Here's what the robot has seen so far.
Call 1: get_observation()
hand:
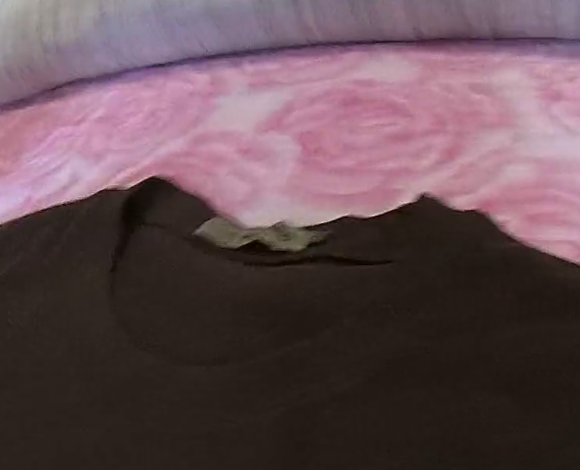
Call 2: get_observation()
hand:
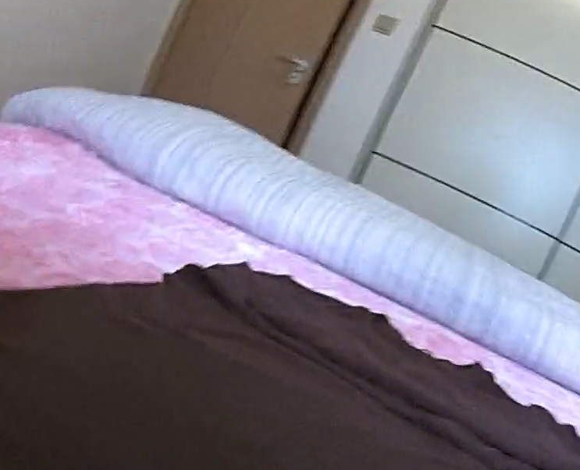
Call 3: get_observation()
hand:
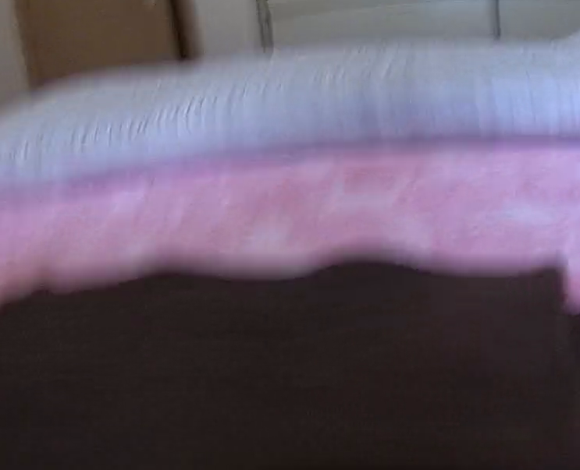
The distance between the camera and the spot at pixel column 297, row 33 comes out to 2.156 m.
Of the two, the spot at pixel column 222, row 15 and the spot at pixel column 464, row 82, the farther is the spot at pixel column 222, row 15.
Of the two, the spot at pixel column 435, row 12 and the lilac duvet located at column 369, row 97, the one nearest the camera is the lilac duvet located at column 369, row 97.
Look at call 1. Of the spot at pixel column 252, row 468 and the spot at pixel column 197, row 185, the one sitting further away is the spot at pixel column 197, row 185.
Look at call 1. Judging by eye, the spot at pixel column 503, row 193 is 0.261 m from the camera.
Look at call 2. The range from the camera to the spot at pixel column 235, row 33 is 2.449 m.
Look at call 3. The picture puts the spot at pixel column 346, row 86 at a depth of 0.795 m.
